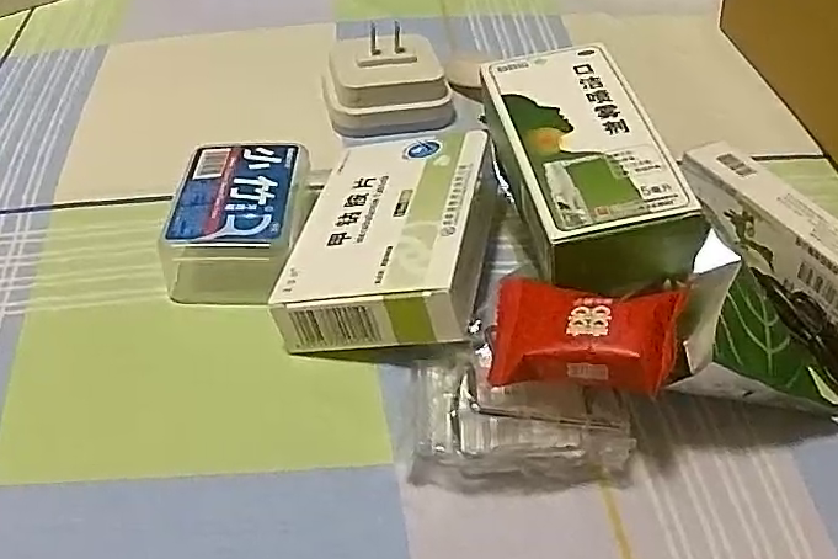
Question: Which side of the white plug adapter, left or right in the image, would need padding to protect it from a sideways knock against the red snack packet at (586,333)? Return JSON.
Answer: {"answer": "right"}

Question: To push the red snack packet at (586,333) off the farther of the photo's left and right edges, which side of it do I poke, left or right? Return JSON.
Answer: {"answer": "right"}

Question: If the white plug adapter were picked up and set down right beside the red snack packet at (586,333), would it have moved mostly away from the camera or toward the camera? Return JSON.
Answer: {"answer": "toward the camera"}

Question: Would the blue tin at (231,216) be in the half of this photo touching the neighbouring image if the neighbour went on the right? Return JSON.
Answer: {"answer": "no"}

